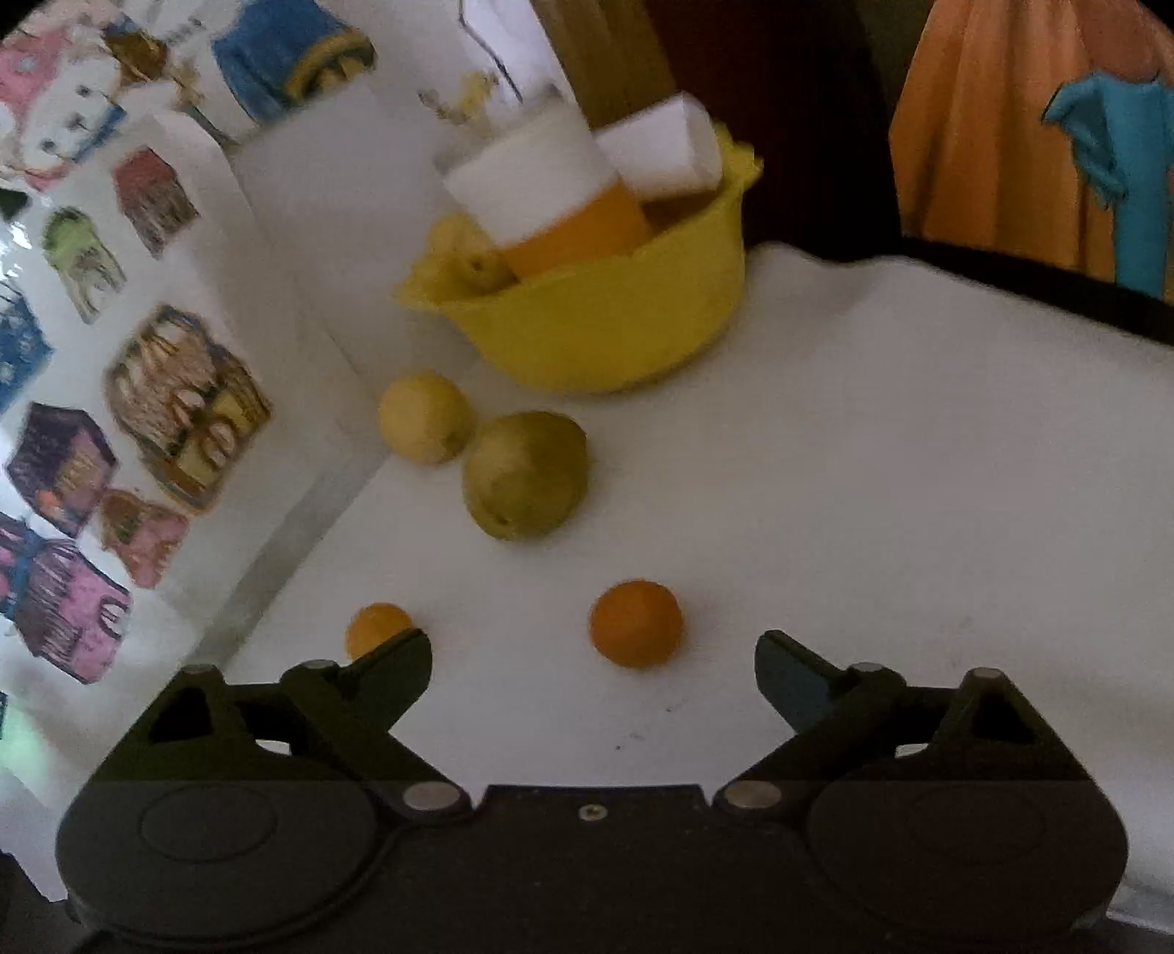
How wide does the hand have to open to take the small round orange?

0.035 m.

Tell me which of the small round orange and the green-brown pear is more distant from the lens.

The green-brown pear.

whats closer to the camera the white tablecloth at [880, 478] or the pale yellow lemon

The white tablecloth.

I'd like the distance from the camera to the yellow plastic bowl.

0.251 m.

